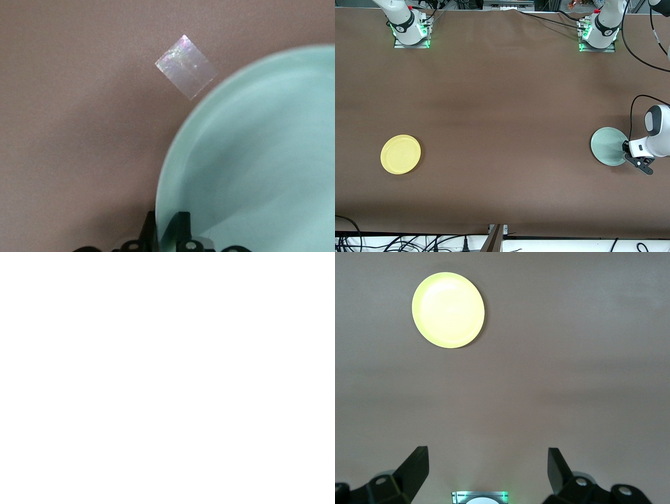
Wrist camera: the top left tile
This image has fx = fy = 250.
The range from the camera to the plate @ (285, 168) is 15.3 centimetres.
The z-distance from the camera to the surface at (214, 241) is 15.5 centimetres.
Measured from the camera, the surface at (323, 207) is 15.4 centimetres away.
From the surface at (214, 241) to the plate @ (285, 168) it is 6.4 centimetres.
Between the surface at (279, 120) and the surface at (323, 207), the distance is 6.4 centimetres.
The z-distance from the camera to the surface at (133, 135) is 14.5 centimetres.
